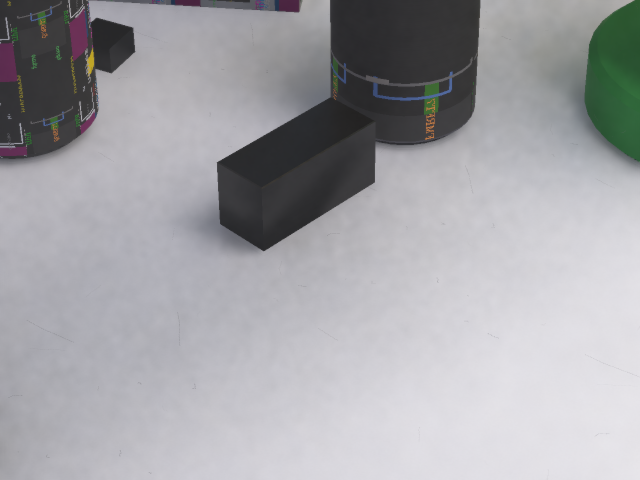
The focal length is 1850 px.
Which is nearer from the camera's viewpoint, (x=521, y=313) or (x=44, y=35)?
(x=521, y=313)

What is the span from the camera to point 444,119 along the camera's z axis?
0.92m

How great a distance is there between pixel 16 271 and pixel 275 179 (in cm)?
12.7

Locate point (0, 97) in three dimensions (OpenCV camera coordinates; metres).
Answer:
(-0.154, -0.069, 0.888)

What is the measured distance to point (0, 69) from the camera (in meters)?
0.88

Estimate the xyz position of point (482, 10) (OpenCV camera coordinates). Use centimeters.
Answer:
(9.0, -12.8, 102.5)

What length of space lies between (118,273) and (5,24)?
13.0 cm

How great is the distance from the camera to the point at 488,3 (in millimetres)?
1031

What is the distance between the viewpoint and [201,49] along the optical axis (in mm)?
996

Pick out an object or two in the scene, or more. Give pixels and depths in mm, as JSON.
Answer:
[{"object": "block", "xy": [111, 44], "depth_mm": 972}]

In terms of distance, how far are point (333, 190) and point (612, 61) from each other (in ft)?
0.52

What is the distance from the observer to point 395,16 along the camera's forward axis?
874mm

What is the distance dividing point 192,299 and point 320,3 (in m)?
0.26

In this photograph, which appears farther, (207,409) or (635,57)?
(635,57)

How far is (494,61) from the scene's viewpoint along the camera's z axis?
3.229 ft

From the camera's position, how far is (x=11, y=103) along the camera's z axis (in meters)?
0.89

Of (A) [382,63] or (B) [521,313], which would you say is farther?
(A) [382,63]

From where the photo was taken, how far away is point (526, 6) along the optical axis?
1.03 meters
